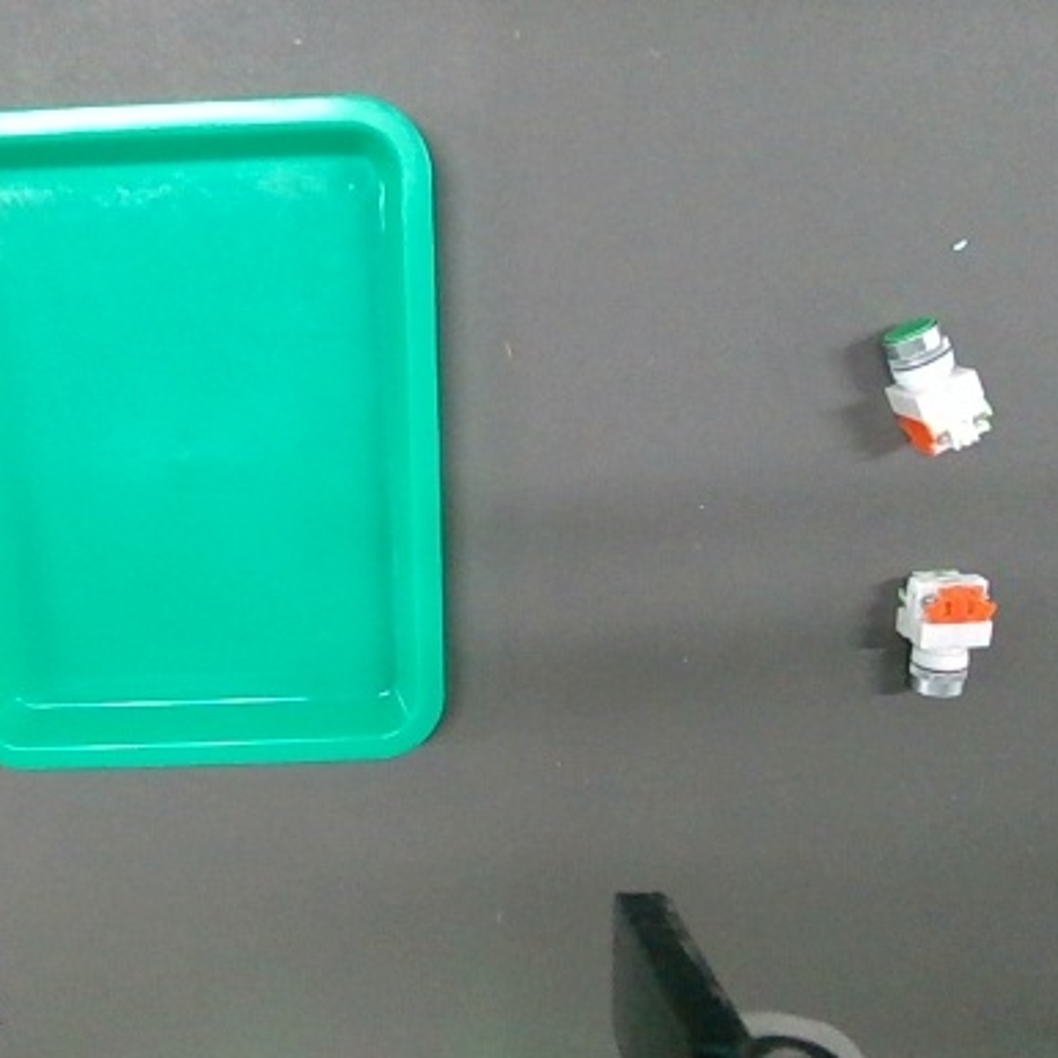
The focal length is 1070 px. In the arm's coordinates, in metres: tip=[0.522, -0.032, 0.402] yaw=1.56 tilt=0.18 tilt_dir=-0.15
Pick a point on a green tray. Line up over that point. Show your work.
Green tray: at (163, 427)
Going straight down, the gripper lands at: (372, 480)
Gap right in the image ≈ -0.107 m
Gap up in the image ≈ 0.029 m
Image right, in the arm's axes = (cos(yaw), sin(yaw)) = (cos(1.56), sin(1.56)) = (0.011, 1.000)
Image up, in the arm's axes = (-sin(yaw), cos(yaw)) = (-1.000, 0.011)
Move = gap right × image right + gap up × image up = -0.107 × (0.011, 1.000) + 0.029 × (-1.000, 0.011) = (-0.030, -0.107) m
Target = tip + move = (0.522, -0.032) + (-0.030, -0.107) = (0.492, -0.139) m
Distance to move = √((-0.030)² + (-0.107)²) = 0.111 m
Already lined up (within 0.02 m)? 0.111 ≥ 0.02, so no
